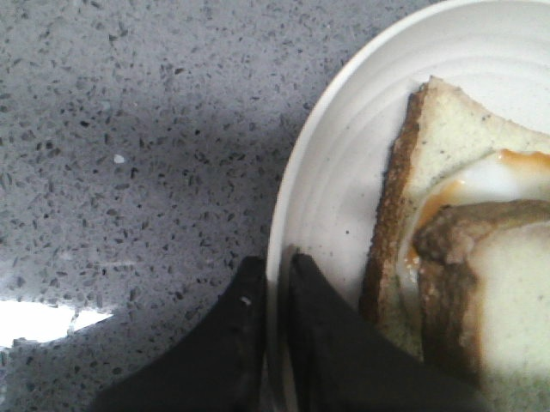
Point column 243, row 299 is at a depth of 3.7 inches.
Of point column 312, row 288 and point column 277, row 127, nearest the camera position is point column 312, row 288.
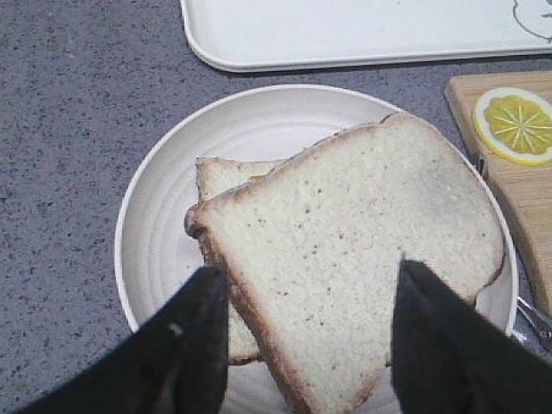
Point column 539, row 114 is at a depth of 14.3 inches.
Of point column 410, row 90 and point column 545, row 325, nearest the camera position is point column 545, row 325.
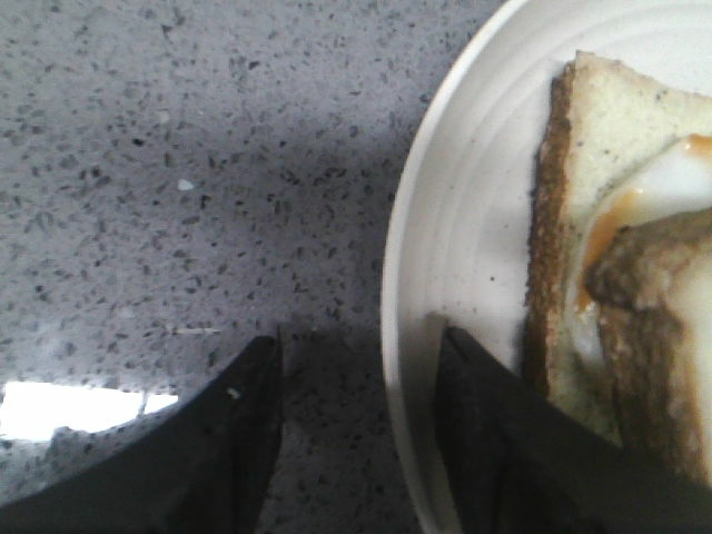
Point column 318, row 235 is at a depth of 5.3 inches.
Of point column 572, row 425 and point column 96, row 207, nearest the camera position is point column 572, row 425.
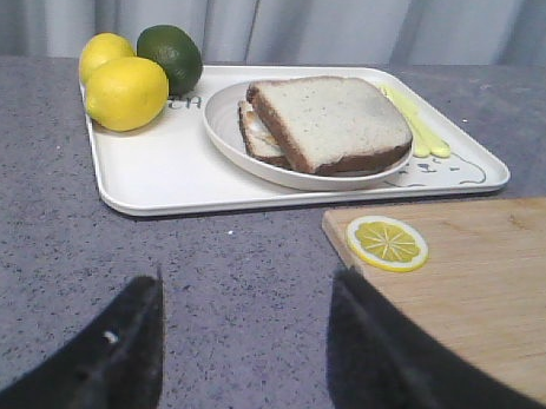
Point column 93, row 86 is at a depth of 19.2 inches.
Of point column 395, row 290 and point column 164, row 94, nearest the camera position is point column 395, row 290.
